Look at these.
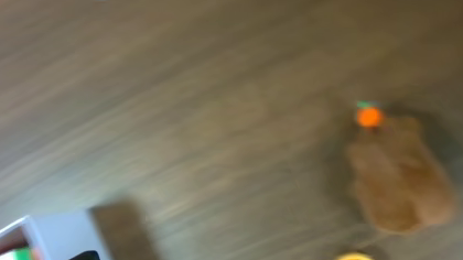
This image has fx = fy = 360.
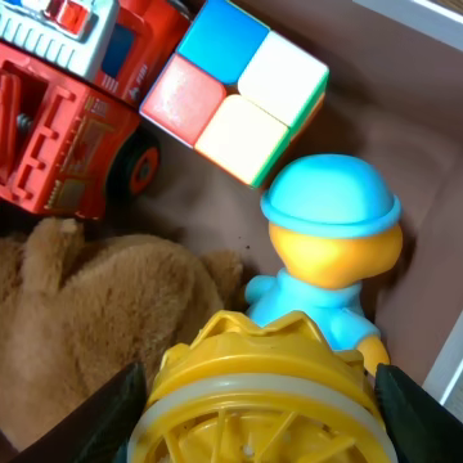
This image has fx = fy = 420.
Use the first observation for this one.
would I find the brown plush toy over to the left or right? right
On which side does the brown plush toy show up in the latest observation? left
